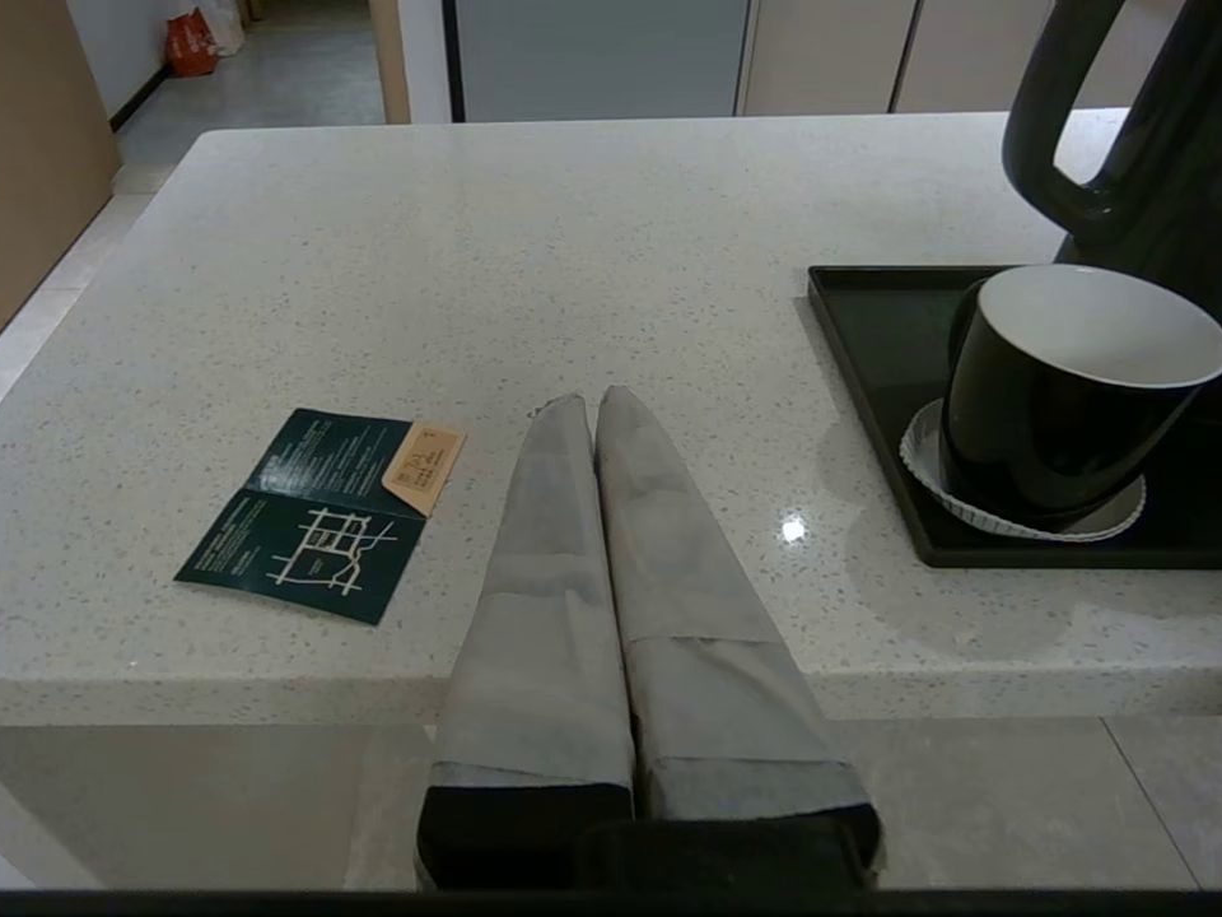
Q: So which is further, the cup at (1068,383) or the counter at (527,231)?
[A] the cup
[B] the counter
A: B
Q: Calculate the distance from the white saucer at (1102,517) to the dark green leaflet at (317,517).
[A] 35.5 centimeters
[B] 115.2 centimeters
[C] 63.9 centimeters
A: A
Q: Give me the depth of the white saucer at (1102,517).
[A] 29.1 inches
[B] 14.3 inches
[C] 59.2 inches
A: B
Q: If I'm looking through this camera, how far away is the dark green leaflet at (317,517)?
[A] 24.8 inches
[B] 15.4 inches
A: B
